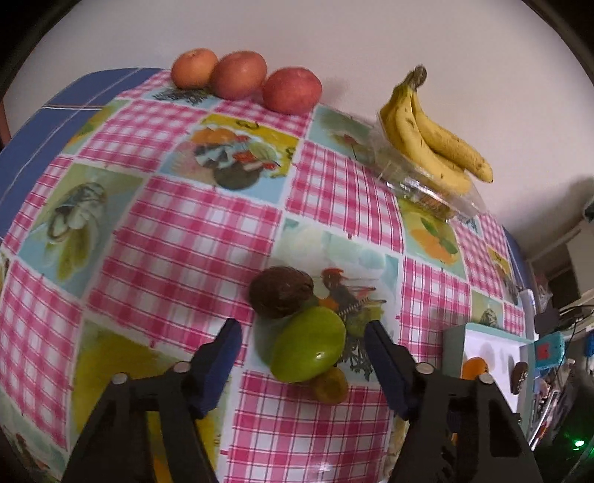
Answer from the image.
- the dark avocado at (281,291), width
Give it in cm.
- I'd estimate 4.4 cm.
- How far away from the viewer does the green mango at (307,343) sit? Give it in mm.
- Roughly 121 mm from the viewpoint.
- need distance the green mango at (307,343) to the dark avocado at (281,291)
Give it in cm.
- ~3.4 cm
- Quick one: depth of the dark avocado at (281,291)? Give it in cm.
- The dark avocado at (281,291) sits about 13.3 cm away.
